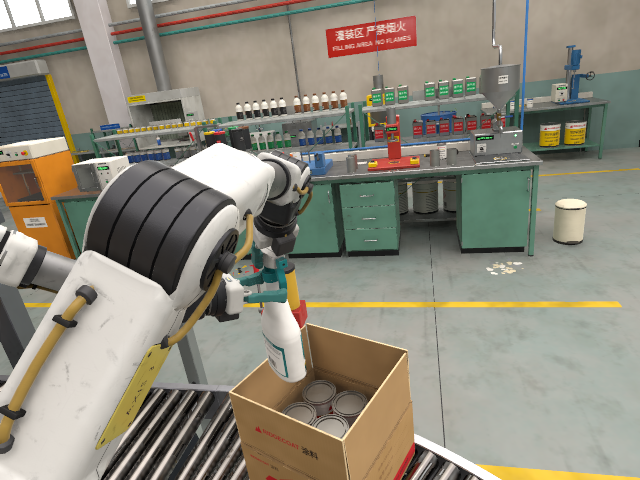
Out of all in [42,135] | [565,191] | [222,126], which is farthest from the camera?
[42,135]

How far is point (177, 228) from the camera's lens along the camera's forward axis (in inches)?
10.88

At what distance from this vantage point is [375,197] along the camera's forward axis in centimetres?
388.6

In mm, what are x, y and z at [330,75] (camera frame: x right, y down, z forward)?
(185, -2901, 7514)

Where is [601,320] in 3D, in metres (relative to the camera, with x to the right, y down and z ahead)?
(1.852, 0.530, 2.803)

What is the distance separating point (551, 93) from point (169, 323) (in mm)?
7682

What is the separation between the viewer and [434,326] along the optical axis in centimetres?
297.3

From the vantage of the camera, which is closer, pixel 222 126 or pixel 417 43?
pixel 222 126

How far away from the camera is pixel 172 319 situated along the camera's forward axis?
0.304m

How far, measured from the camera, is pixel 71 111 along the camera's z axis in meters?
8.826

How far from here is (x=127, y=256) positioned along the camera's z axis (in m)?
0.281

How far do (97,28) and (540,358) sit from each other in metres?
8.801

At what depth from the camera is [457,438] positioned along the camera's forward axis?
207.7 cm

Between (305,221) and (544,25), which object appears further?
(544,25)

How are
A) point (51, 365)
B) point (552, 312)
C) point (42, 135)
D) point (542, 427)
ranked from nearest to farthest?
point (51, 365) → point (542, 427) → point (552, 312) → point (42, 135)

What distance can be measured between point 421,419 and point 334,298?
143.7 cm

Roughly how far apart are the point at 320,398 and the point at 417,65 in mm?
7155

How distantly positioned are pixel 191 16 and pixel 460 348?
7500 mm

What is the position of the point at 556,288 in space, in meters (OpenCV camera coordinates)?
(1.797, 0.369, 3.238)

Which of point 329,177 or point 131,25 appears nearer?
point 329,177

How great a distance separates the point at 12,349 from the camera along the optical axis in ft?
5.623

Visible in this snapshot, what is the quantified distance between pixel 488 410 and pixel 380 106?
320.3 centimetres

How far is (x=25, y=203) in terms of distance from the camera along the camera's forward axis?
4814 mm
